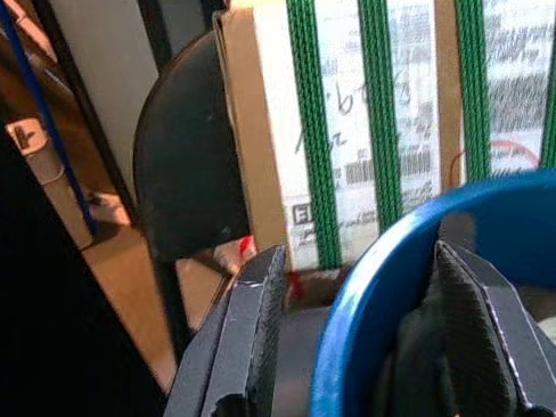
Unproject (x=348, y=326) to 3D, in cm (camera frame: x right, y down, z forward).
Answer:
(3.1, 5.2, 20.4)

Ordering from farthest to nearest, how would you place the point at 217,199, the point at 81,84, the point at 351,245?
1. the point at 81,84
2. the point at 217,199
3. the point at 351,245

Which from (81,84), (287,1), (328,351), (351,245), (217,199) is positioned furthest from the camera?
(81,84)

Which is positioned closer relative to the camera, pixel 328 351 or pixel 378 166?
pixel 328 351

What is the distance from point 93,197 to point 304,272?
0.96m

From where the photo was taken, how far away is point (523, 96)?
0.854 ft

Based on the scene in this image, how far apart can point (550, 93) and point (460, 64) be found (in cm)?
6.0

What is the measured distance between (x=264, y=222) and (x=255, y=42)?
0.10 m

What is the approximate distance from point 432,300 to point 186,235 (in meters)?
0.21

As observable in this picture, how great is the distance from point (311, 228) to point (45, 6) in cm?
78.1

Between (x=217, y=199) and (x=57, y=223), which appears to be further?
(x=217, y=199)

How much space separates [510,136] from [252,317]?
0.24 meters

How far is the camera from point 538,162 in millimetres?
274

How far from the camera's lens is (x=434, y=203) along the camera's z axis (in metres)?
0.26

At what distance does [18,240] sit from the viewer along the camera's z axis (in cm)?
22.7

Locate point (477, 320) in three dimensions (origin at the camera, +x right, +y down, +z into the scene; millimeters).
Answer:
(35, 20, 79)

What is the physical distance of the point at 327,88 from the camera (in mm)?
250

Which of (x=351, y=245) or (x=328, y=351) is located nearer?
(x=328, y=351)

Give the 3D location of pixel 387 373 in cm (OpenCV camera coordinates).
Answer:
(5.8, 8.6, 24.0)

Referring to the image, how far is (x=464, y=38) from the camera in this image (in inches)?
9.72

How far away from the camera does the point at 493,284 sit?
83mm

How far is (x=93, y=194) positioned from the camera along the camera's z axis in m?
1.13

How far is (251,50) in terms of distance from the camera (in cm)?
24.2
